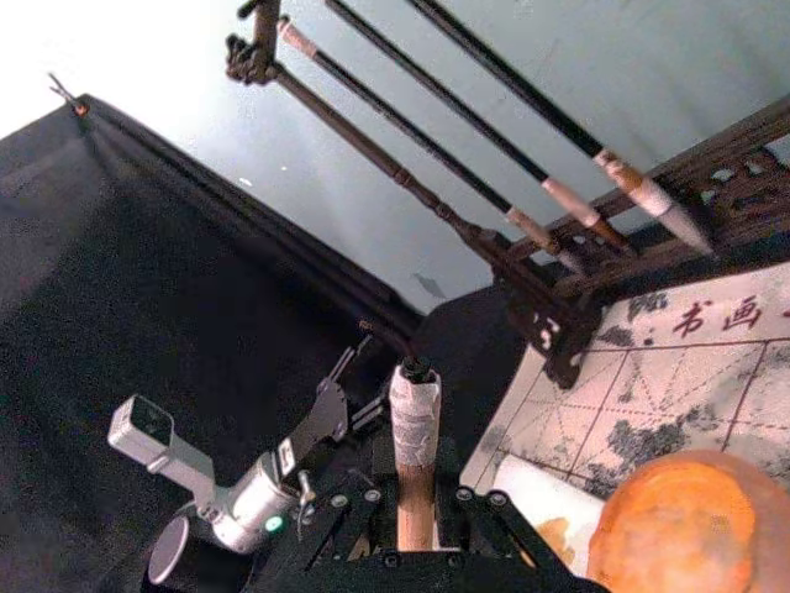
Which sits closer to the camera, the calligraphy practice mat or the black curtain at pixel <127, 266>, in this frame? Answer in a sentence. The calligraphy practice mat is the nearer one.
